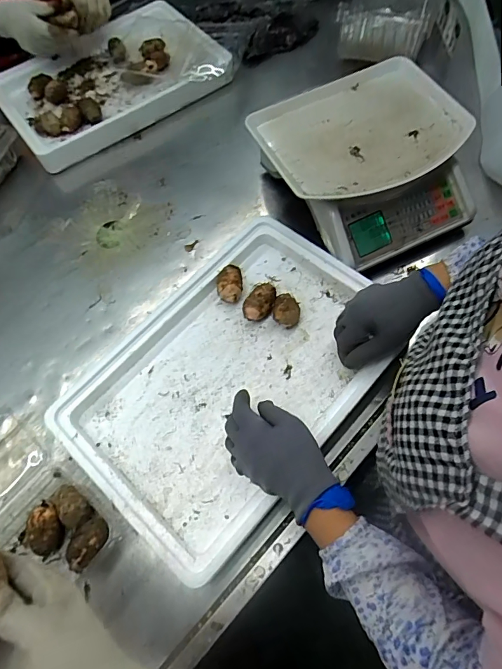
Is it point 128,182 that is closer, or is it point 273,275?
point 273,275

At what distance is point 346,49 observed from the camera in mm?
809

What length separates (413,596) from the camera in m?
0.352

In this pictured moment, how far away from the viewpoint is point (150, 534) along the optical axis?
492mm

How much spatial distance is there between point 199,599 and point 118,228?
603mm

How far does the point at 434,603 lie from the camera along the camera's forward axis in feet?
1.143

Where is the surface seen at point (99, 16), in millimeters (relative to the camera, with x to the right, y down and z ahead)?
(-294, -619, 825)

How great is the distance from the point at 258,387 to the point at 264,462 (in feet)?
0.569

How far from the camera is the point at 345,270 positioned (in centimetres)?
62.8

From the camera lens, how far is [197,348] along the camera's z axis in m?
0.630

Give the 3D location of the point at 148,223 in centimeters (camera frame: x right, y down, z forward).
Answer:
(-18.5, -20.0, 76.8)

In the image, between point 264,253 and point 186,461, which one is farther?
point 264,253

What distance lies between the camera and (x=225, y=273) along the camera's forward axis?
0.645 m

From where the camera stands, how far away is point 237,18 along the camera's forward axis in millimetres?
913

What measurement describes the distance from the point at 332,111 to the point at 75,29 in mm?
574

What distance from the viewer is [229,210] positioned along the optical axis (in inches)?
30.43

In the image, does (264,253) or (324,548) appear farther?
(264,253)

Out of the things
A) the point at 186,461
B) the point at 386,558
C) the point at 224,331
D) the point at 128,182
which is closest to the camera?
the point at 386,558

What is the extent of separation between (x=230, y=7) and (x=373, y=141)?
57.0cm

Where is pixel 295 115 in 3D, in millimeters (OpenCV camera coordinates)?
(69, -343, 664)

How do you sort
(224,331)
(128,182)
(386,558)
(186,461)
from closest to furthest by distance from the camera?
(386,558), (186,461), (224,331), (128,182)

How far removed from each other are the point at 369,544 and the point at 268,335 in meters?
0.323

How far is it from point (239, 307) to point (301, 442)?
0.269 m
